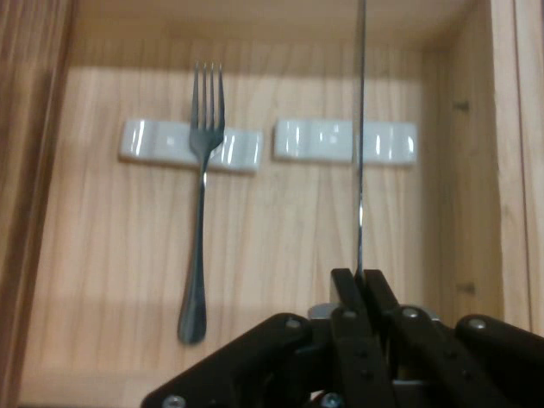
Report the depth value at the fork. I need it in millimetres.
413 mm or so.
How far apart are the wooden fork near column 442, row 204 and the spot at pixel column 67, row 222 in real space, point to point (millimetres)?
I can't find the wooden fork in this picture.
